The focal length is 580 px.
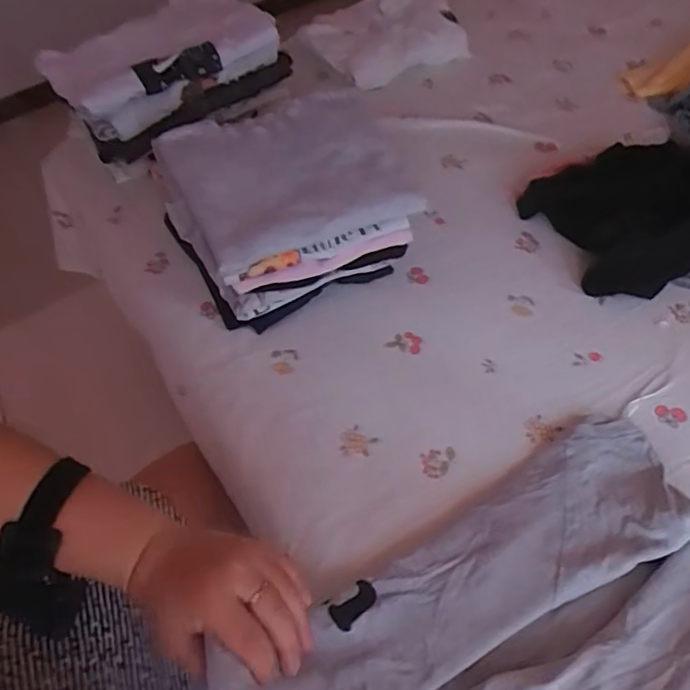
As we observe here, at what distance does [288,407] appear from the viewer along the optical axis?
23.21 inches

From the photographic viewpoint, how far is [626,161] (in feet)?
2.361

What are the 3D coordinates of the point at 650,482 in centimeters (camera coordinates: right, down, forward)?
(27.2, 12.2, 50.6)

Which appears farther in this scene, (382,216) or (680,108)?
(680,108)

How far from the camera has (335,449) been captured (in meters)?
0.560

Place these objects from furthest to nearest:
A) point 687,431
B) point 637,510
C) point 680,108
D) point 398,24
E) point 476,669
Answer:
point 398,24
point 680,108
point 687,431
point 637,510
point 476,669

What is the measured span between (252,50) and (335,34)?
22.6 centimetres

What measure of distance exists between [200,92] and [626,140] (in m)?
0.580

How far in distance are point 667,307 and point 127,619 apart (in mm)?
622

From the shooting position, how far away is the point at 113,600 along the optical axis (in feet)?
1.632

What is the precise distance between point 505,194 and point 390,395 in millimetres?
345

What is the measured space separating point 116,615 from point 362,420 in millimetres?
267

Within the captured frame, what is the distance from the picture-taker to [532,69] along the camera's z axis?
0.954 meters

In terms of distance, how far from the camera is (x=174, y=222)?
71.1 centimetres

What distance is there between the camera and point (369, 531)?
0.516m

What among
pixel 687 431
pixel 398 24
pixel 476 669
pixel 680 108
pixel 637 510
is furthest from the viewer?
pixel 398 24

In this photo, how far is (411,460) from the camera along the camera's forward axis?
21.62 inches

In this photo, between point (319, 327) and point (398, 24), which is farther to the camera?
point (398, 24)

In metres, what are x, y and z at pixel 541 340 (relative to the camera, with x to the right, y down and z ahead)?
(0.215, -0.005, 0.625)

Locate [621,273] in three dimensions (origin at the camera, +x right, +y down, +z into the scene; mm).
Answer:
(314, -81, 644)

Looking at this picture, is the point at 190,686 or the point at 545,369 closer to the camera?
the point at 190,686

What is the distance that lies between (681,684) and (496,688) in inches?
5.08

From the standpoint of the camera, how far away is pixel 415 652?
1.434 ft
